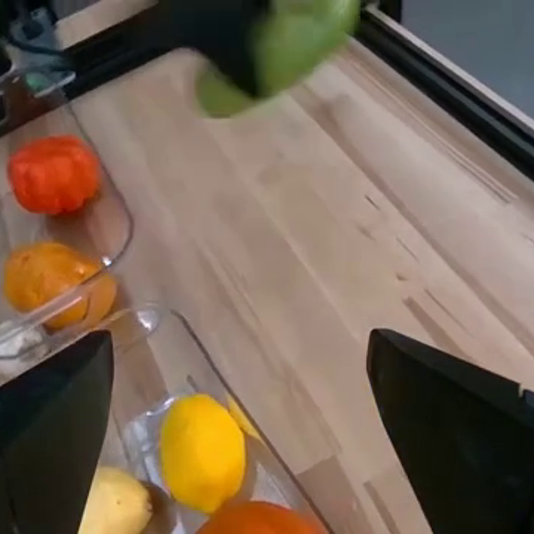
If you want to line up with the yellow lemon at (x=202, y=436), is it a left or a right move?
Hmm, left.
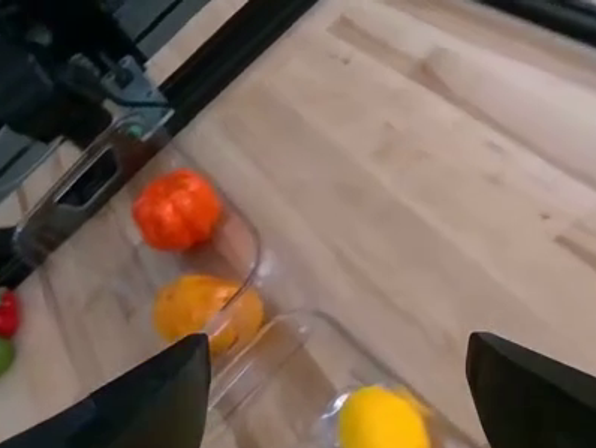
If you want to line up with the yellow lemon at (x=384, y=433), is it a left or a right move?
Hmm, right.
